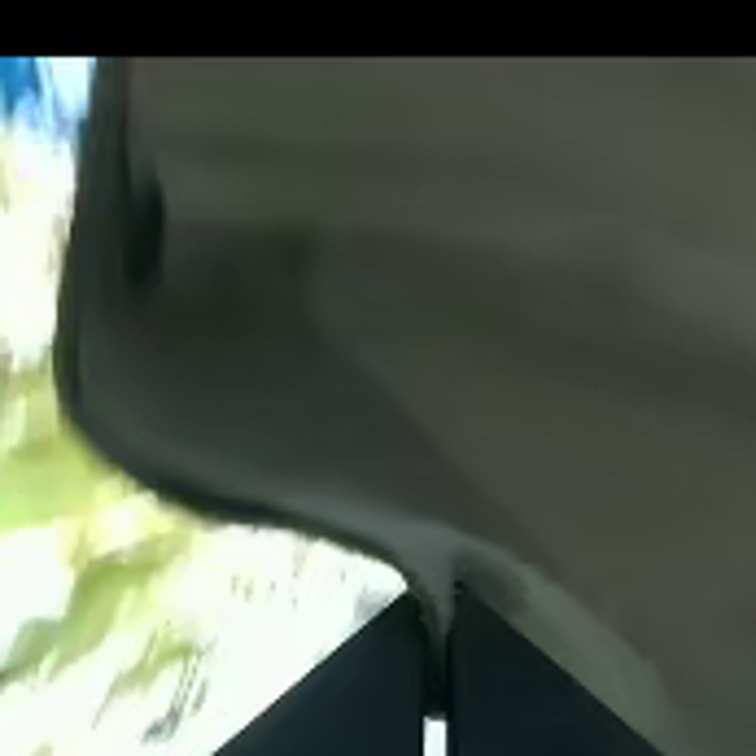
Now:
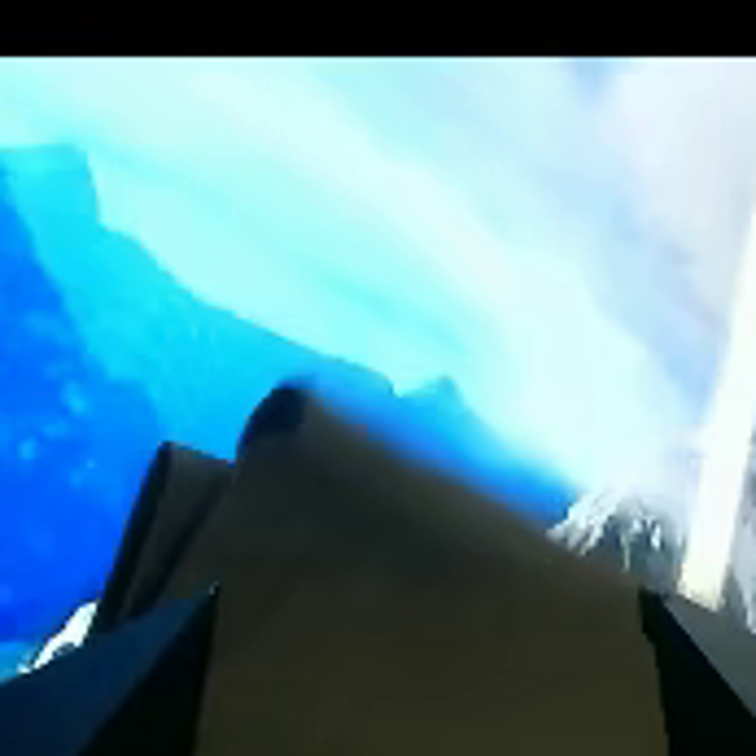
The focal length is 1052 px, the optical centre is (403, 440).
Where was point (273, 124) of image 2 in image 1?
out of view
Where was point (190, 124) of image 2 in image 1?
out of view
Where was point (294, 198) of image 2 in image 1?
out of view
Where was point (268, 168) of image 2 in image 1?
out of view
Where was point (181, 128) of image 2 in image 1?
out of view
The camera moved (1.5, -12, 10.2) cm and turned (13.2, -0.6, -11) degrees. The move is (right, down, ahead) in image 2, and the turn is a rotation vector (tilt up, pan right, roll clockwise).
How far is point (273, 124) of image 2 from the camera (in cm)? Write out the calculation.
In image 1: out of view, so can't triangulate
Estimated depth ≈ 26.6 cm
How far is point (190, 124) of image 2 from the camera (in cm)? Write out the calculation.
In image 1: out of view, so can't triangulate
Estimated depth ≈ 25.4 cm
